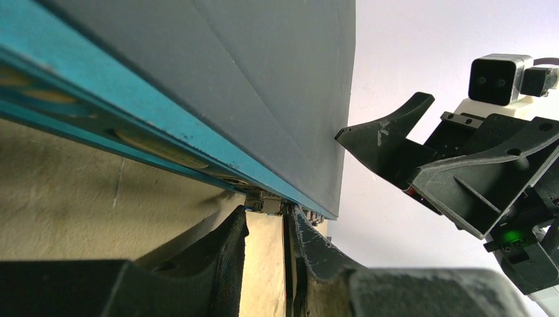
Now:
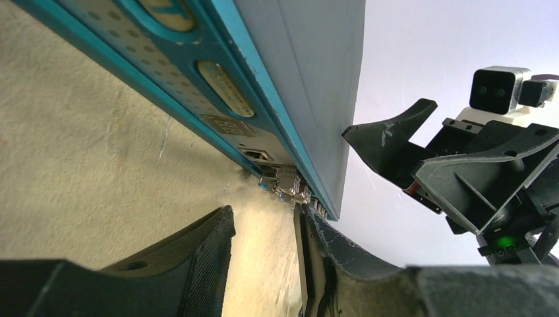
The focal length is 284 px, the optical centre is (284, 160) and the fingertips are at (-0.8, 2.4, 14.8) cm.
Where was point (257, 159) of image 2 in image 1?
[237, 183]
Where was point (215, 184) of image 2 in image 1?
[191, 215]
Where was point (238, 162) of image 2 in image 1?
[218, 185]
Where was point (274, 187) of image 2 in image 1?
[259, 209]
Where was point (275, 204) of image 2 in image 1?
[267, 216]
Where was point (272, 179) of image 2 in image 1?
[257, 201]
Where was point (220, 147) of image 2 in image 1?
[192, 176]
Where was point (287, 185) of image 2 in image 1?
[272, 208]
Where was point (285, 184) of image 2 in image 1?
[270, 207]
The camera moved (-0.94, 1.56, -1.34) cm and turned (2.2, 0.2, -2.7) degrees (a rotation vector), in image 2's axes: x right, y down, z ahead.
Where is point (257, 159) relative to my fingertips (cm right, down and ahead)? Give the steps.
In image 1: (237, 183)
Lens distortion: small
Without the rotation = (237, 183) rotated by (-2.2, -0.2, 2.7) degrees = (235, 192)
Shift in y = 192 - 159 = 33 px
Pixels from centre = 192 - 160 = 32 px
Depth = (focal length × move down - pixels from centre × move ahead) / shift = (284 × 1.56 - 32 × (-1.34)) / 33 = (443.04 - (-42.88)) / 33 = 485.92 / 33 = 14.7 cm
Right of the camera = (x - centre x) × depth / focal length = (257 - 284) × 14.7 / 284 = -1.4 cm
Down from the camera = (y - centre y) × depth / focal length = (159 - 160) × 14.7 / 284 = -0.1 cm
Offset = (right, down, depth) - fingertips = (-1.4, -0.1, 14.7) - (-0.8, 2.4, 14.8) = (-0.6, -2.5, -0.1) cm
Between the fingers? no
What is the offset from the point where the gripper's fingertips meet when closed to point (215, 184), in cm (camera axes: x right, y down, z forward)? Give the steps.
In image 1: (191, 215)
Lens distortion: small
Without the rotation = (191, 215) rotated by (-2.2, -0.2, 2.7) degrees = (186, 222)
Shift in y = 222 - 184 = 38 px
Pixels from centre = 222 - 160 = 62 px
Depth = (focal length × move down - pixels from centre × move ahead) / shift = (284 × 1.56 - 62 × (-1.34)) / 38 = (443.04 - (-83.08)) / 38 = 526.12 / 38 = 13.8 cm
Right of the camera = (x - centre x) × depth / focal length = (215 - 284) × 13.8 / 284 = -3.4 cm
Down from the camera = (y - centre y) × depth / focal length = (184 - 160) × 13.8 / 284 = 1.2 cm
Offset = (right, down, depth) - fingertips = (-3.4, 1.2, 13.8) - (-0.8, 2.4, 14.8) = (-2.6, -1.2, -1.0) cm
Between the fingers? maybe
